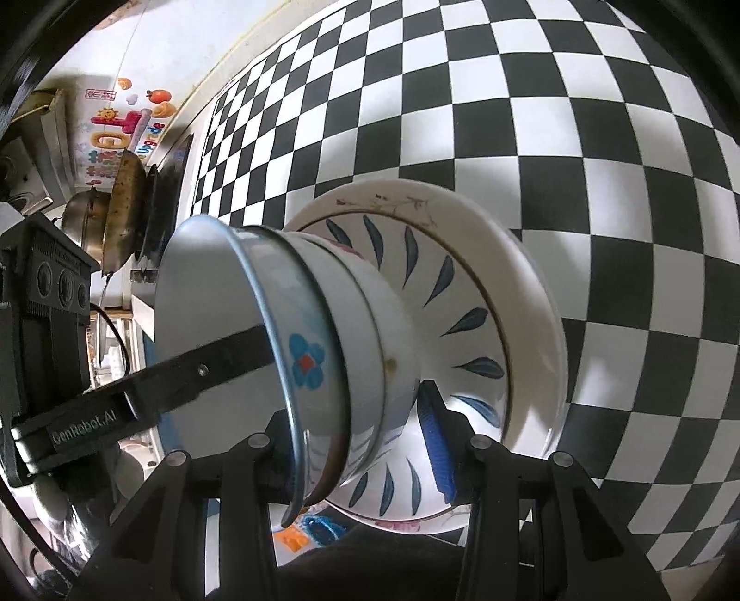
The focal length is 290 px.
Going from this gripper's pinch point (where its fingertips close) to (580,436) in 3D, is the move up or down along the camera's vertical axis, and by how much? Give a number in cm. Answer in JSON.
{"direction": "down", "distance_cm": 3.2}

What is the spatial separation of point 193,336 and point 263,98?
1.032 feet

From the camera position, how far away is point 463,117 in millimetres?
142

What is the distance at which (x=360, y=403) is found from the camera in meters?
0.09

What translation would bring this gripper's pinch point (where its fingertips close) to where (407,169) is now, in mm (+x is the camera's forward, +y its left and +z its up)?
(42, -26, 131)

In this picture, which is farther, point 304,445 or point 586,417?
point 586,417

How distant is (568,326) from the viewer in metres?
0.12

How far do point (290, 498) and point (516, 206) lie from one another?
167 mm

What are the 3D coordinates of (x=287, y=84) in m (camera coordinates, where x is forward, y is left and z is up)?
(0.243, 0.093, 0.266)

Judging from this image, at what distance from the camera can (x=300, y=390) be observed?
0.234 feet

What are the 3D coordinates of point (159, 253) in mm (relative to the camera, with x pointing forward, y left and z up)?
(532, 494, 140)

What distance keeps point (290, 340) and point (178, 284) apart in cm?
11.0

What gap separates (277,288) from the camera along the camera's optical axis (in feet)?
0.25

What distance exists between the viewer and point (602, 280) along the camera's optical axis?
0.11 m

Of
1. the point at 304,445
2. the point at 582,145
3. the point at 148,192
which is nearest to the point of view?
the point at 304,445

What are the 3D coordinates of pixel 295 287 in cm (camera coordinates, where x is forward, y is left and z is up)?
(8.2, 2.1, 0.7)

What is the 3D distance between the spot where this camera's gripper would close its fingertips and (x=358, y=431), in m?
0.04

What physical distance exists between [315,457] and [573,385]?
132 millimetres

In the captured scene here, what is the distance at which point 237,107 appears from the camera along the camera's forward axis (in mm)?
316

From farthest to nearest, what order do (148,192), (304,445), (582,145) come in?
(148,192) > (582,145) > (304,445)

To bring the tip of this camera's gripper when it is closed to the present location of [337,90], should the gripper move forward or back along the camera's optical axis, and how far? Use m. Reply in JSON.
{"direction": "forward", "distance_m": 0.068}

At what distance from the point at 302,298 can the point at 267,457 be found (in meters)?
0.05

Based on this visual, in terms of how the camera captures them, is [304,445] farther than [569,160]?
No

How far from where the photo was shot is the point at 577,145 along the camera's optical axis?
0.341 feet

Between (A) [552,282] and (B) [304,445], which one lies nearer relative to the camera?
(B) [304,445]

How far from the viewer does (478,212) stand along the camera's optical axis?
11.3 centimetres

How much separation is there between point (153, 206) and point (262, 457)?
0.64 m
